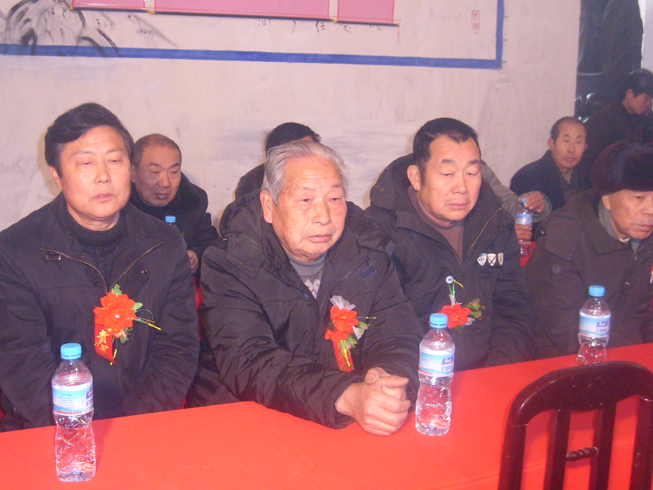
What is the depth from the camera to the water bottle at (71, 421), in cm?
124.0
